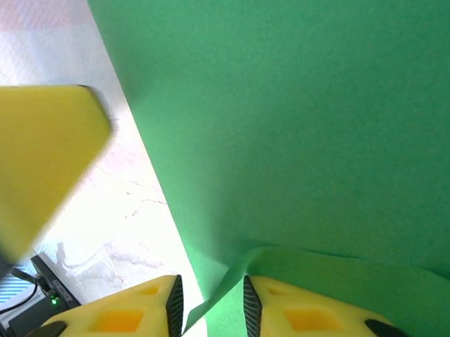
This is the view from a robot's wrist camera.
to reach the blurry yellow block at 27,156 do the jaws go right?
Nope
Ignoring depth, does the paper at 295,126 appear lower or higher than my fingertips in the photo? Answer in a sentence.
In the photo, the paper at 295,126 appears higher than the fingertips.
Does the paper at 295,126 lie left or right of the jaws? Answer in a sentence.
Compared with the jaws, the paper at 295,126 is off to the right.
